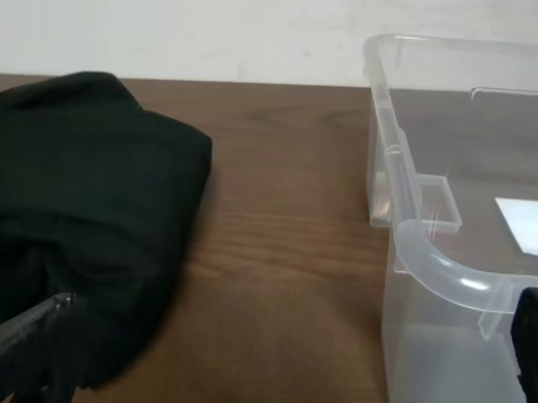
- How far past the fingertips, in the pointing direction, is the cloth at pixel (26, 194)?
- ~157 mm
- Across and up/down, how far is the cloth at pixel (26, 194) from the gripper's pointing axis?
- left 157 mm / down 65 mm
